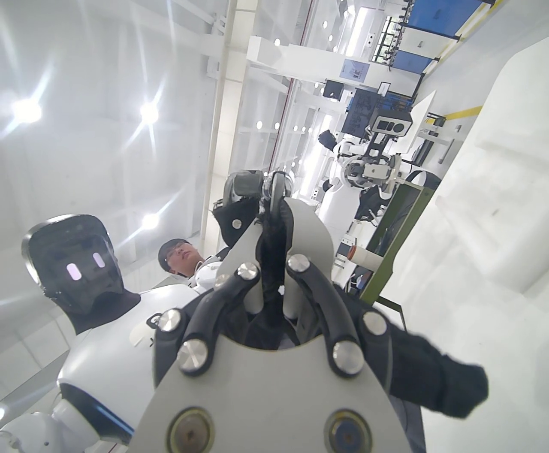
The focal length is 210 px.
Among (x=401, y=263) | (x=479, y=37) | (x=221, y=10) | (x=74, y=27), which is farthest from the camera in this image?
(x=221, y=10)

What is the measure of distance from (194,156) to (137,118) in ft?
4.521

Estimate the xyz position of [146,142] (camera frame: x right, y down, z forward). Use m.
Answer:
(-2.288, -1.369, 3.598)

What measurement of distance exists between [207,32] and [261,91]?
1.720 m

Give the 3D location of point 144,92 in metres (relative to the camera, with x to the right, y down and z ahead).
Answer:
(-2.155, -2.088, 3.261)

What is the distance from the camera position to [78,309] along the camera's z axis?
41.3 centimetres

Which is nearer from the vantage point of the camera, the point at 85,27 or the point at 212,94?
the point at 85,27

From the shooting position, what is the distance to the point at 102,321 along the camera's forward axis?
1.312 feet

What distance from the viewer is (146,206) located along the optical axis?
402.3 cm

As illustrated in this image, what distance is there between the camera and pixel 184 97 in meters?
3.873

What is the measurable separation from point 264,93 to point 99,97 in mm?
3693

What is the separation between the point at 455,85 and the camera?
280.3cm

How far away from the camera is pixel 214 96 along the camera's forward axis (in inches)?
175.13

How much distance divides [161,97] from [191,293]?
4.225 meters

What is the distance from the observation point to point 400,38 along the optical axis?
12.738 feet

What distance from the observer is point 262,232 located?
0.373 feet

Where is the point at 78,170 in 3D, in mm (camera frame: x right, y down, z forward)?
(-2925, -716, 2894)

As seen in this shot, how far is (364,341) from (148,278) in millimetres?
5098

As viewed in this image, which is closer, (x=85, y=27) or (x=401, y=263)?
(x=401, y=263)

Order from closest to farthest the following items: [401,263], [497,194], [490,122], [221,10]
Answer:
[497,194] < [490,122] < [401,263] < [221,10]

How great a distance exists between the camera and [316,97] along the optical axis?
19.449ft

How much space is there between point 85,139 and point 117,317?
12.164ft

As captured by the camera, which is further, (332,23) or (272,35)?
(332,23)
